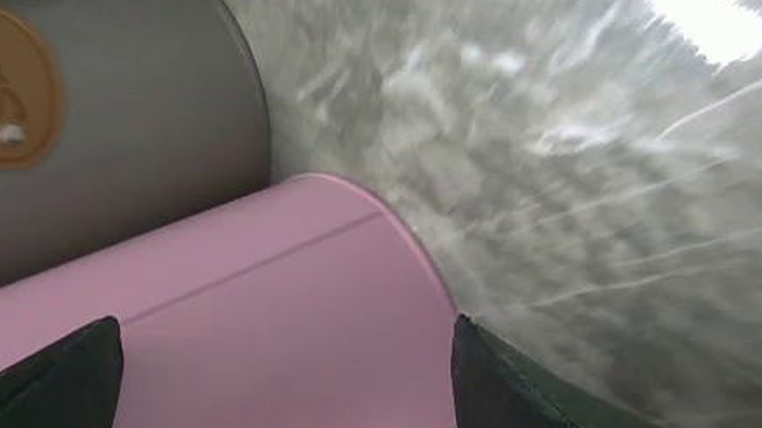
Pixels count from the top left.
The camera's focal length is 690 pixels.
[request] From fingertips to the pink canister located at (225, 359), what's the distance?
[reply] It's 24 millimetres.
